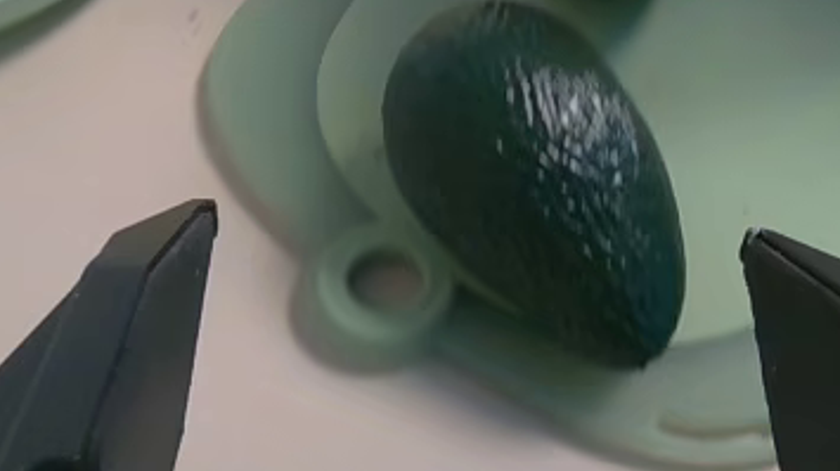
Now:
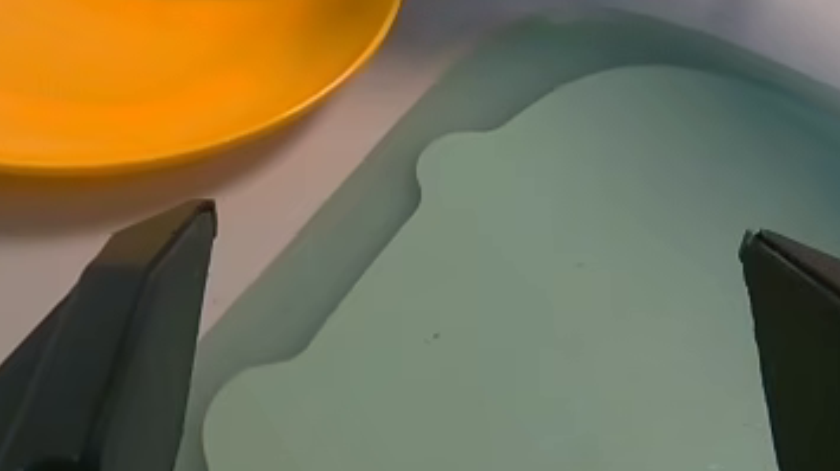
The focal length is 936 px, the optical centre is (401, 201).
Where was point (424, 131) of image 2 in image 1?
out of view
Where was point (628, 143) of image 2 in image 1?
out of view
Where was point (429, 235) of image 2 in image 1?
out of view
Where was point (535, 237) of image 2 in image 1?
out of view
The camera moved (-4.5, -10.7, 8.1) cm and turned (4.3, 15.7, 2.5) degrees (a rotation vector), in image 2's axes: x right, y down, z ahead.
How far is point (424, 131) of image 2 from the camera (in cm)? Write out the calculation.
Same point in image 1: out of view, so can't triangulate
Depth by eye ≈ 28.9 cm
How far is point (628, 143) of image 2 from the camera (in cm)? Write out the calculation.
Same point in image 1: out of view, so can't triangulate
Depth by eye ≈ 29.5 cm
